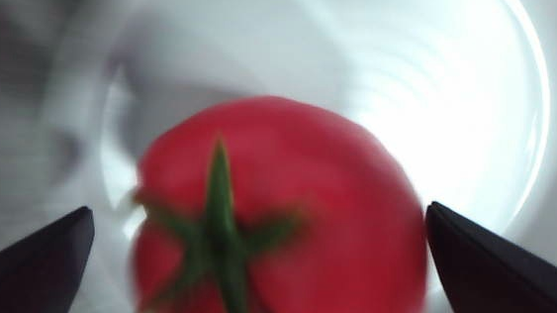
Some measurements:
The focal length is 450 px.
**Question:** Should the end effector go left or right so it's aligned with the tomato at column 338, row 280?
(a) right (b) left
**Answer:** a

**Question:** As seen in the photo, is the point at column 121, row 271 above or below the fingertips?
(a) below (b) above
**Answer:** a

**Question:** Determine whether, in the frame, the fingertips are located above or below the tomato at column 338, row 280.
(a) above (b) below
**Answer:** a

